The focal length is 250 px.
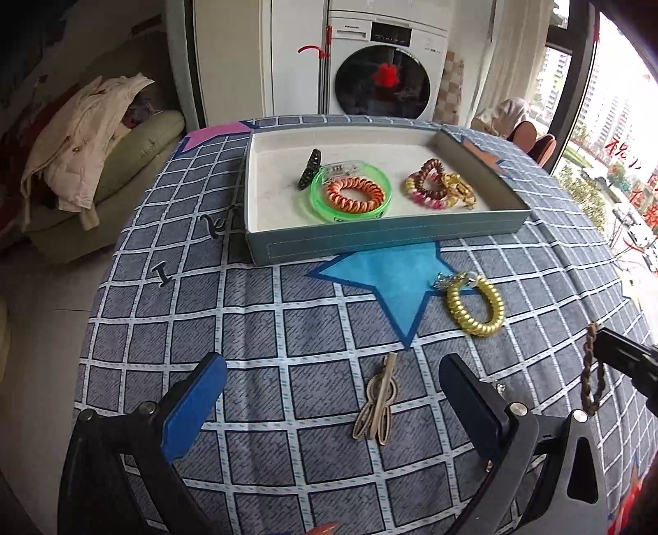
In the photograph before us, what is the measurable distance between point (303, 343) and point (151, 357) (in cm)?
11.3

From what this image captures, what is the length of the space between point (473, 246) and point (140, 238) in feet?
1.117

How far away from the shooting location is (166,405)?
0.206ft

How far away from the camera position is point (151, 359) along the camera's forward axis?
14.3 cm

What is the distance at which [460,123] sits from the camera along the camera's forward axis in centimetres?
118.9

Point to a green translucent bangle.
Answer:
(350, 193)

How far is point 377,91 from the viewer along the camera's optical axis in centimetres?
99.4

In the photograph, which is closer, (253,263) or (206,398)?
(206,398)

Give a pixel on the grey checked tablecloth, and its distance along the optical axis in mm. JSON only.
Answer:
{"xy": [263, 321], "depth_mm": 163}

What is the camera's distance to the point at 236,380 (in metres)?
0.140

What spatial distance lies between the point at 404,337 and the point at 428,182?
0.192 meters

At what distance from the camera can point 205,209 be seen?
0.771 feet

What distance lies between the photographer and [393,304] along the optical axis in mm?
177

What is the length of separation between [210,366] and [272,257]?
4.27 inches

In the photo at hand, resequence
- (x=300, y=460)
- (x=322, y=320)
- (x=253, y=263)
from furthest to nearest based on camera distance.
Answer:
(x=253, y=263)
(x=322, y=320)
(x=300, y=460)

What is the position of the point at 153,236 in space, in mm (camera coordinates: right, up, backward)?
(-186, 48, -214)

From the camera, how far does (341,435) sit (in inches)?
4.90

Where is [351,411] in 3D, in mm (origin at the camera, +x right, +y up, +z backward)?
(11, -75, -133)

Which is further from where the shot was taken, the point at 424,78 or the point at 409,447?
the point at 424,78
